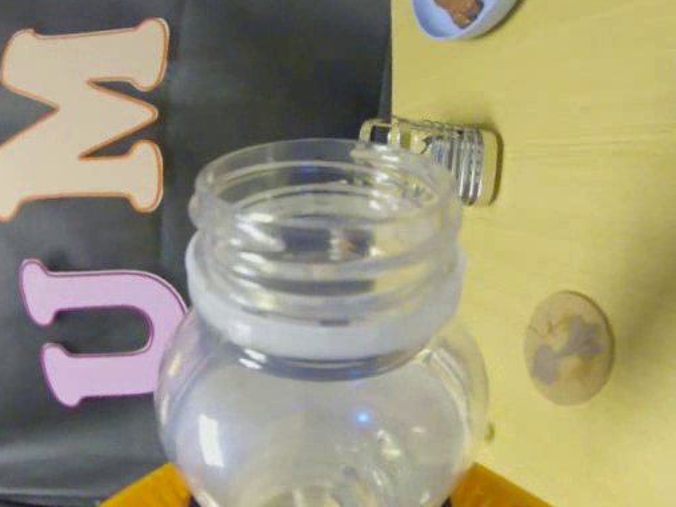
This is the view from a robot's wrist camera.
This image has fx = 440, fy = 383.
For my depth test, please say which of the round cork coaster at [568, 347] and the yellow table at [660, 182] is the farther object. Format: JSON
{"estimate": "round cork coaster"}
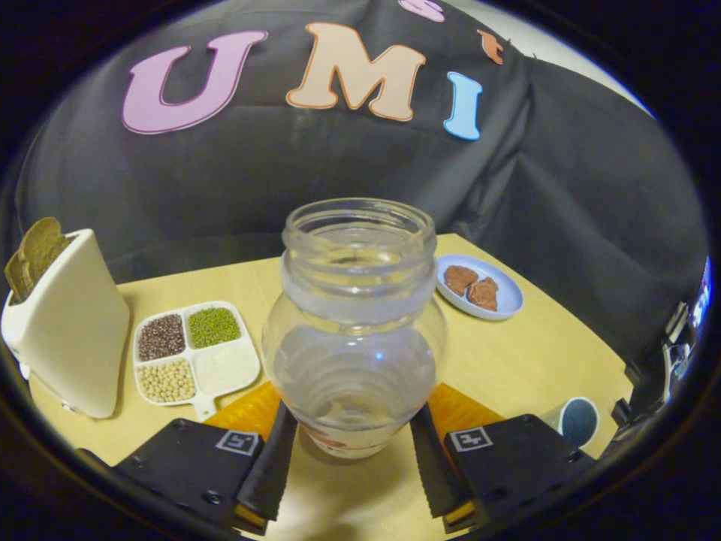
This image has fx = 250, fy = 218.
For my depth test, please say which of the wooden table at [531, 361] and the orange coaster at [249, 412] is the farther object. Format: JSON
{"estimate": "wooden table"}
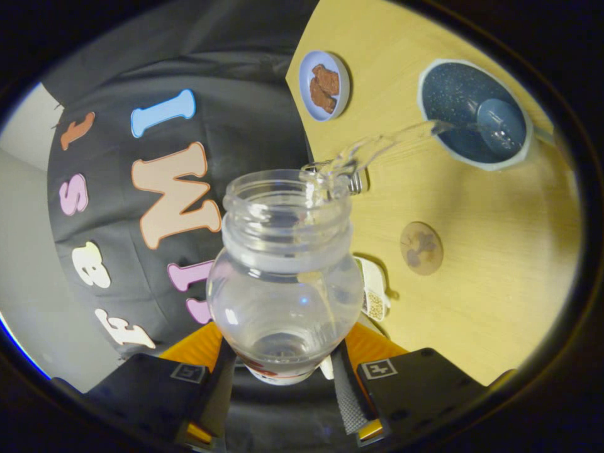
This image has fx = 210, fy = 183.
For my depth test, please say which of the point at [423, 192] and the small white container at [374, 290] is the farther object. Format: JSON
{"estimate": "small white container at [374, 290]"}
